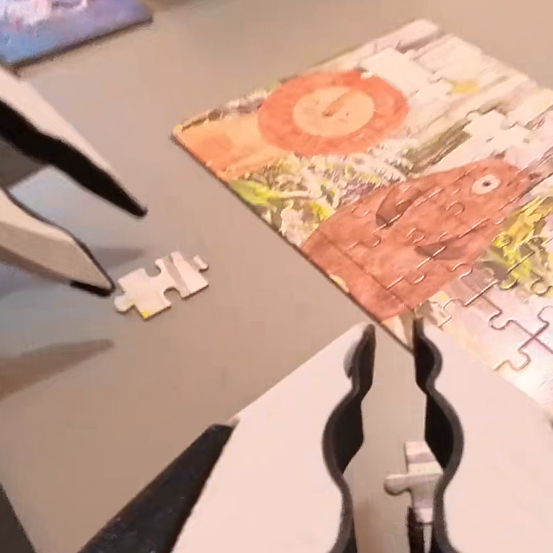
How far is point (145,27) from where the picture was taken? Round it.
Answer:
Approx. 45 centimetres.
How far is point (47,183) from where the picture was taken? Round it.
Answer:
Approx. 34 centimetres.
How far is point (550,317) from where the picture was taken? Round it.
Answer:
Approx. 22 centimetres.
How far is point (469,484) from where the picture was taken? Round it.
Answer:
Approx. 7 centimetres.
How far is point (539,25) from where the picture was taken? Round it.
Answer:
Approx. 39 centimetres.
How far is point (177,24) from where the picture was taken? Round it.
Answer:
Approx. 45 centimetres.
